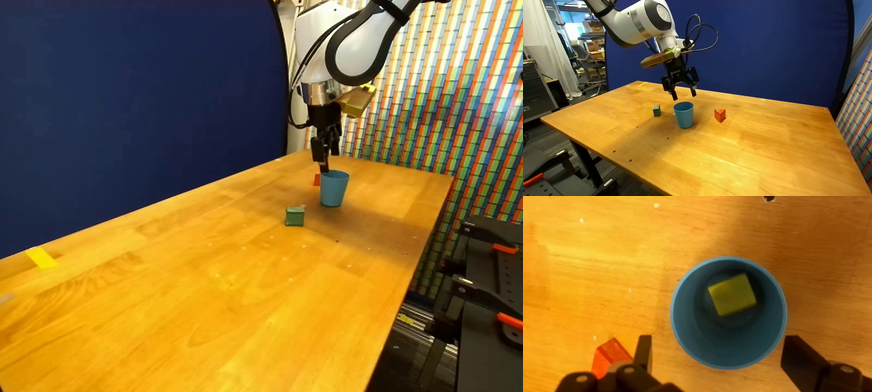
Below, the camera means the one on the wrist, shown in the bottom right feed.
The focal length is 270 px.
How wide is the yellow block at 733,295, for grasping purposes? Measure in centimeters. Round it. 4cm, roughly.
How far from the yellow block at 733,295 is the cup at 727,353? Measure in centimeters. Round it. It comes to 6cm.
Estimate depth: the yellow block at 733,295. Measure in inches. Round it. The camera is 10in from the yellow block at 733,295.
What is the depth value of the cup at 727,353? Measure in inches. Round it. Approximately 8in.
